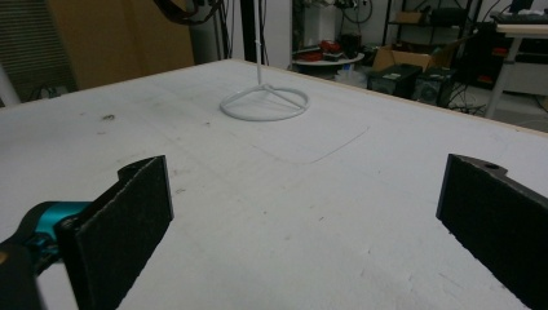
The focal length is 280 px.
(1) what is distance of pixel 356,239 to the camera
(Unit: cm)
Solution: 19.9 cm
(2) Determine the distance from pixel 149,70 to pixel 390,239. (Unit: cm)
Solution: 166.2 cm
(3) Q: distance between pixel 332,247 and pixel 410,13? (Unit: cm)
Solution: 309.3 cm
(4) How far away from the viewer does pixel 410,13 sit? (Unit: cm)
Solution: 264.8 cm
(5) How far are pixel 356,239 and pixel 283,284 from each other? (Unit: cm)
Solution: 6.2 cm
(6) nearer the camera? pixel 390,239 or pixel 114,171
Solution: pixel 390,239
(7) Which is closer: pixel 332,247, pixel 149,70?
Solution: pixel 332,247
